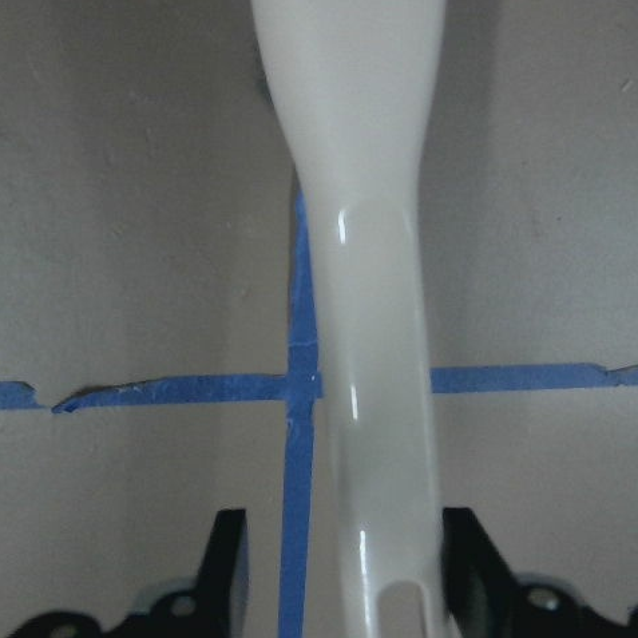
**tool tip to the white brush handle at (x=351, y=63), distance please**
Straight-line range from the fingertips to the white brush handle at (x=351, y=63): 0.116 metres.

